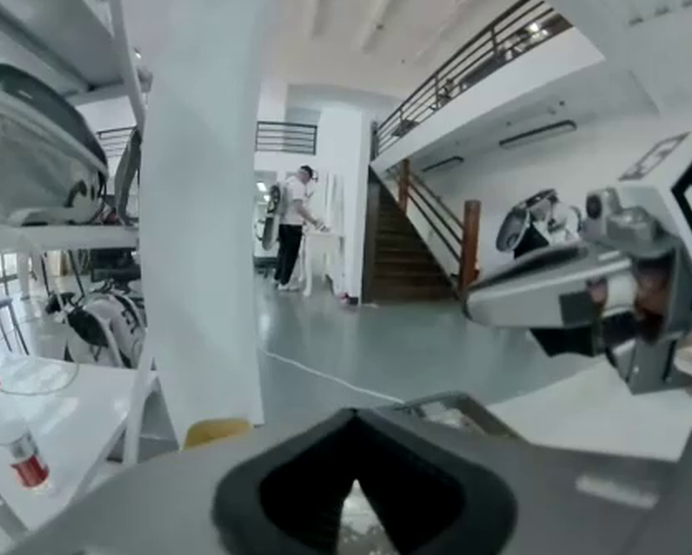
Query: depth from camera for the pillar at (203,196)
(in m) No need to be exact.
Result: 0.4
Query: What distance is the point at (525,90) from the camera at? (in m) No need to be exact.
Result: 1.9
